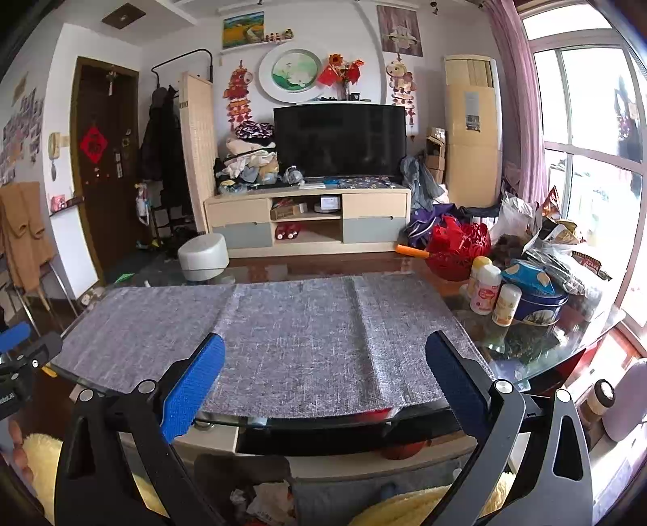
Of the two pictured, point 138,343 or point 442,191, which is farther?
point 442,191

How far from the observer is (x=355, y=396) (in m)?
0.34

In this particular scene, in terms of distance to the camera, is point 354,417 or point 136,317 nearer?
point 354,417

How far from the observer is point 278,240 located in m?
1.86

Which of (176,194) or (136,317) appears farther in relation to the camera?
(176,194)

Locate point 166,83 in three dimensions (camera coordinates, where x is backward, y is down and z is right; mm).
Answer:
(-1568, -1795, -1533)

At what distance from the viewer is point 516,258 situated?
48.6cm

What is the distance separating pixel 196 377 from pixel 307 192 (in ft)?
5.55

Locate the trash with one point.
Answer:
(269, 503)

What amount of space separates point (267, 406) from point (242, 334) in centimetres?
18.7

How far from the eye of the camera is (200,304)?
57.6 cm

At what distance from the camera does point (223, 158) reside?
1936 millimetres

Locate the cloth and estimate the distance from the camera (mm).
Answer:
(299, 331), 481 mm

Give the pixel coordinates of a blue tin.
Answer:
(538,299)

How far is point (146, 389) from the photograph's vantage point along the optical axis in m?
0.06

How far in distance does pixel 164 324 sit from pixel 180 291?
158mm

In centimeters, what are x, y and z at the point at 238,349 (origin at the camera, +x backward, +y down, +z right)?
(-43.5, 15.8, -16.0)

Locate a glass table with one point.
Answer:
(538, 355)

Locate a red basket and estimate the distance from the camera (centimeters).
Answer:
(459,246), 59.9 centimeters

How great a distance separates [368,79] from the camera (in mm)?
1721

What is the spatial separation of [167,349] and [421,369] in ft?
1.60

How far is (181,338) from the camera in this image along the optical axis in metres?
0.46
